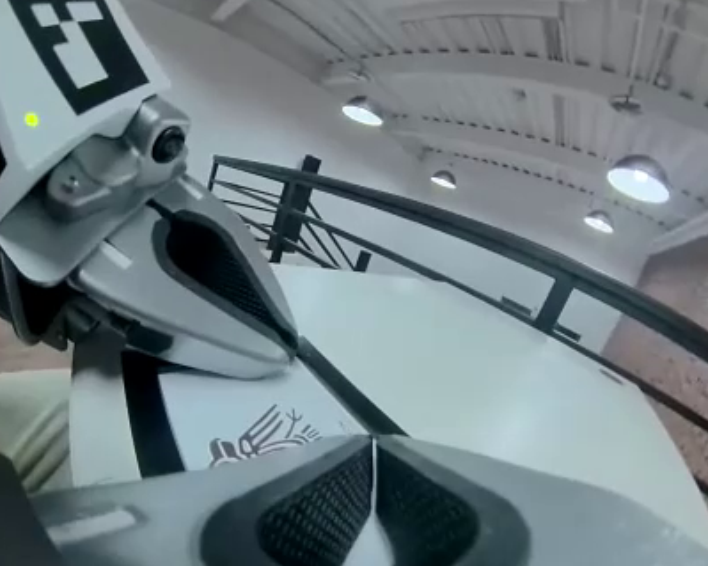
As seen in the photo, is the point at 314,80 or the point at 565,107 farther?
the point at 314,80

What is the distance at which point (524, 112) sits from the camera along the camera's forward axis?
300.8 cm

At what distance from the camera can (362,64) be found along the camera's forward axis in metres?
3.238

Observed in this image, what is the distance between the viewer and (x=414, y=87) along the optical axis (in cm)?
365.3

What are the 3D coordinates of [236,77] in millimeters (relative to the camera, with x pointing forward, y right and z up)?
(3076, -1631, 2798)

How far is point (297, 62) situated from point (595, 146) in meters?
4.520

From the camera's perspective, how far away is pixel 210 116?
10.293ft

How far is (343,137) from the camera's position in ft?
15.341

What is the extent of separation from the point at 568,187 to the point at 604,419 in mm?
6166

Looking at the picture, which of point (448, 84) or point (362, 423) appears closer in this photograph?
point (362, 423)

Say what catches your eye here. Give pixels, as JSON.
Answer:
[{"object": "drawing", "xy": [258, 437]}]

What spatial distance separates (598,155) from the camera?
2873mm

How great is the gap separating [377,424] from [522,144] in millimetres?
5036

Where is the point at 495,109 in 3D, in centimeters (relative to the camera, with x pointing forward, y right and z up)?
(328.1, 202.5, 261.1)

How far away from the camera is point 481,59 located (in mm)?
2251

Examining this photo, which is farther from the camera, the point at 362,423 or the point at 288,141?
the point at 288,141

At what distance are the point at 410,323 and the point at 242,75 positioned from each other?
14.216ft

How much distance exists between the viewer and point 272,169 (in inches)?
67.12
